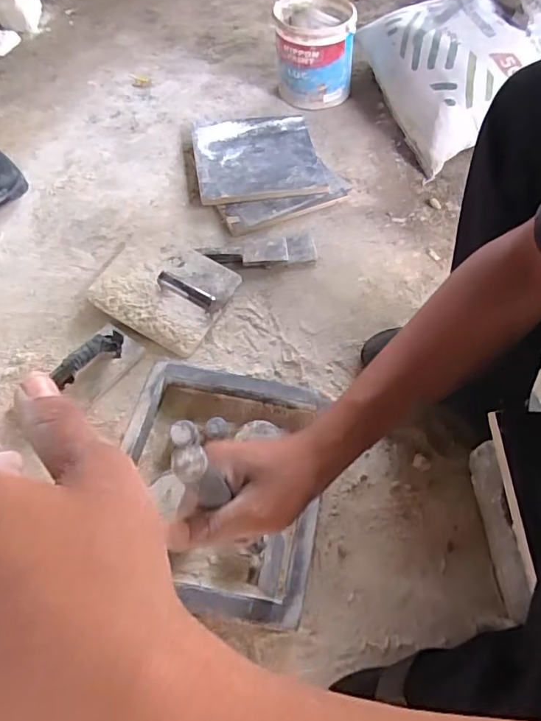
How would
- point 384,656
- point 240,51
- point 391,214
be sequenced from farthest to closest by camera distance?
point 240,51 → point 391,214 → point 384,656

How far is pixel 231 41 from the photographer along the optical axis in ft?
3.948

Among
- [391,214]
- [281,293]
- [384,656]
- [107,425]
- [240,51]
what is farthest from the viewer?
[240,51]

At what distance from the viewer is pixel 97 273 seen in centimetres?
87.9

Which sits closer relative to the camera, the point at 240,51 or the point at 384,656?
the point at 384,656

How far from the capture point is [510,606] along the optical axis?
0.626 m

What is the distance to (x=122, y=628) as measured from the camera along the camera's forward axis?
15.1 cm

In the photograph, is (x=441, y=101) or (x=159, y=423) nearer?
(x=159, y=423)

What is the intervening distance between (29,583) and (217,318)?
692 millimetres

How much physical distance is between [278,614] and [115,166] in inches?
32.37

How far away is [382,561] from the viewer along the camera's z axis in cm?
67.4

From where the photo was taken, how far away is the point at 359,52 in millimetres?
1161

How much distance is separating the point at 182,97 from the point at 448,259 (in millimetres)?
701

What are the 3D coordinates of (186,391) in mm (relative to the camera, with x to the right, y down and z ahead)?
(-106, 33, 678)

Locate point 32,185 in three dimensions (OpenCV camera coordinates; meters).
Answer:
(-0.444, -0.336, 0.942)

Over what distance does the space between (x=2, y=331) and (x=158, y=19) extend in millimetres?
970

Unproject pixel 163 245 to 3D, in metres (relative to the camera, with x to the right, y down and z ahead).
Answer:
(-0.182, -0.205, 0.863)

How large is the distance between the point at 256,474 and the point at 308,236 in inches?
24.77

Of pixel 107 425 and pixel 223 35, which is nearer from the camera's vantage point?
pixel 107 425

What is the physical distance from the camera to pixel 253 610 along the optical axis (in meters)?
0.551

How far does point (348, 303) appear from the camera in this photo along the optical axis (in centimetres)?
84.3

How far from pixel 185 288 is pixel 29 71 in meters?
0.769

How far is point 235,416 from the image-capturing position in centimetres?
67.8
